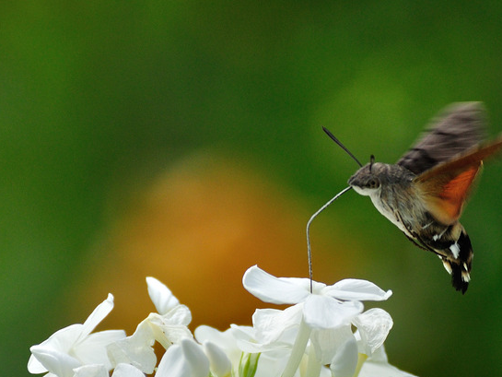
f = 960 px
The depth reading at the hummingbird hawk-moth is 211 mm.
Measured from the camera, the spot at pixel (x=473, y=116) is 240 mm away.
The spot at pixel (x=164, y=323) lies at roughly 192 mm from the camera.
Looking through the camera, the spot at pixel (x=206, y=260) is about 312 mm away.
